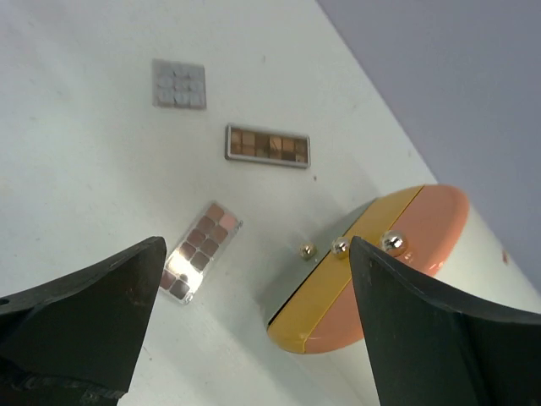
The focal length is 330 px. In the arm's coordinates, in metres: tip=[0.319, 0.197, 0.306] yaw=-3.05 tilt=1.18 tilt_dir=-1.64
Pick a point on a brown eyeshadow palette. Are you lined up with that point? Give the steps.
Brown eyeshadow palette: pixel (250, 144)
Going straight down, the gripper lands at: (181, 277)
Error right in the picture ≈ 0.082 m
Error up in the picture ≈ 0.189 m
Picture right, in the arm's axes = (cos(yaw), sin(yaw)) = (cos(-3.05), sin(-3.05)) = (-0.996, -0.091)
Picture up, in the arm's axes = (-sin(yaw), cos(yaw)) = (0.091, -0.996)
Move = error right × picture right + error up × picture up = 0.082 × (-0.996, -0.091) + 0.189 × (0.091, -0.996) = (-0.064, -0.196) m
New position = tip + move = (0.319, 0.197) + (-0.064, -0.196) = (0.255, 0.001) m
Distance to move = √((-0.064)² + (-0.196)²) = 0.206 m
Lined up (within 0.02 m)? 0.206 ≥ 0.02, so no
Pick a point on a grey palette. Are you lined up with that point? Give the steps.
Grey palette: pixel (179, 82)
Going straight down, the gripper lands at: (181, 277)
Error right in the picture ≈ -0.024 m
Error up in the picture ≈ 0.260 m
Picture right, in the arm's axes = (cos(yaw), sin(yaw)) = (cos(-3.05), sin(-3.05)) = (-0.996, -0.091)
Picture up, in the arm's axes = (-sin(yaw), cos(yaw)) = (0.091, -0.996)
Move = error right × picture right + error up × picture up = -0.024 × (-0.996, -0.091) + 0.260 × (0.091, -0.996) = (0.048, -0.257) m
New position = tip + move = (0.319, 0.197) + (0.048, -0.257) = (0.367, -0.060) m
Distance to move = √(0.048² + (-0.257)²) = 0.261 m
Lined up (within 0.02 m)? 0.261 ≥ 0.02, so no
